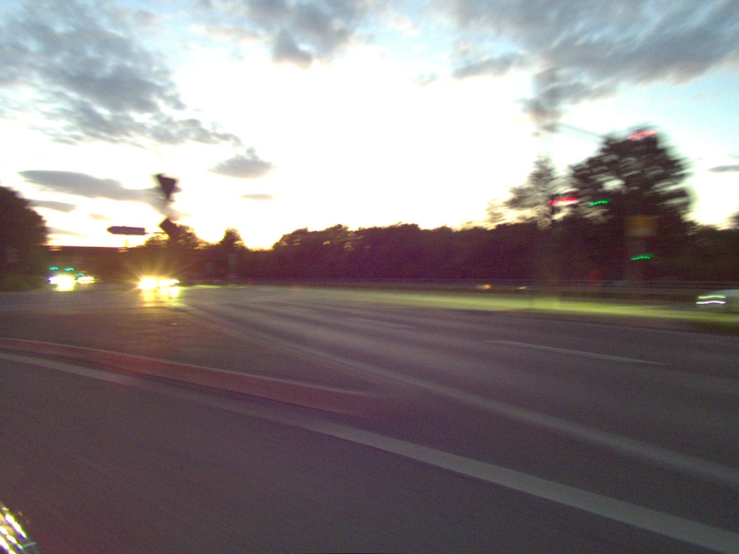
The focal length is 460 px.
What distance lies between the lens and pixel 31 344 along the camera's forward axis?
345 inches

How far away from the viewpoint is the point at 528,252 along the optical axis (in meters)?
39.8

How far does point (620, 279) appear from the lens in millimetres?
32925

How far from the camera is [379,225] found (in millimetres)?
59305

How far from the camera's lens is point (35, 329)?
1071 centimetres

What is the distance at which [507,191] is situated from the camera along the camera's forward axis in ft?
152

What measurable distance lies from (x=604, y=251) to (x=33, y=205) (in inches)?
2858

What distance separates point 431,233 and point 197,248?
41.5m

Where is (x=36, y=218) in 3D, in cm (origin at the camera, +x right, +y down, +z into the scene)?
(-4715, -809, 6374)

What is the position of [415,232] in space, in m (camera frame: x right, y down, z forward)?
(5.52, -5.22, 55.76)

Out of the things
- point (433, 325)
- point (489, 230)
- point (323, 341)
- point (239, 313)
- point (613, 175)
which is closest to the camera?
point (323, 341)

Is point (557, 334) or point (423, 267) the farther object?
point (423, 267)

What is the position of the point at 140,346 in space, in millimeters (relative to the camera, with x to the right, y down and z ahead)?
(-4131, 1207, 8179)

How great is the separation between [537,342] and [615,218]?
28783 mm

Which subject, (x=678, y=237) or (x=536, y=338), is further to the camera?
(x=678, y=237)

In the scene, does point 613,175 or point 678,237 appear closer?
point 613,175

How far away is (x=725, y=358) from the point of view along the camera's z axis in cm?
703

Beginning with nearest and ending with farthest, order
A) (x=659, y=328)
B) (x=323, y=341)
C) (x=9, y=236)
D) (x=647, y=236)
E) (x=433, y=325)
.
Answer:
(x=323, y=341) → (x=659, y=328) → (x=433, y=325) → (x=647, y=236) → (x=9, y=236)

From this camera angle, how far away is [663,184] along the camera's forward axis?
29370mm

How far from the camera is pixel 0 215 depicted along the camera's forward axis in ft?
167

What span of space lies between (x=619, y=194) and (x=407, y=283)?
20400mm

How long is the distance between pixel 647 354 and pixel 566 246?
29.7 m

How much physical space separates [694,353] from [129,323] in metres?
12.4
